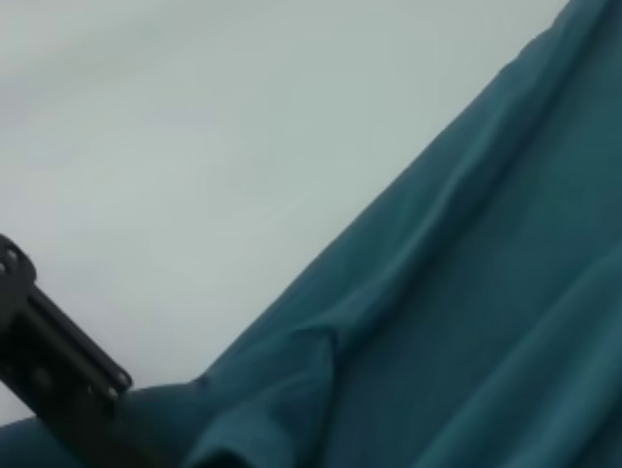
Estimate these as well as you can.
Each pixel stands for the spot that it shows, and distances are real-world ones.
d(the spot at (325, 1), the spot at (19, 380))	311 millimetres
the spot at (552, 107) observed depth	520 millimetres
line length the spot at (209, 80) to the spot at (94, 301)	150 millimetres
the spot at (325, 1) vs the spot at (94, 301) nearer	The spot at (94, 301)
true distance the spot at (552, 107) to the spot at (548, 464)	202 millimetres
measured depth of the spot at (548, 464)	350 millimetres
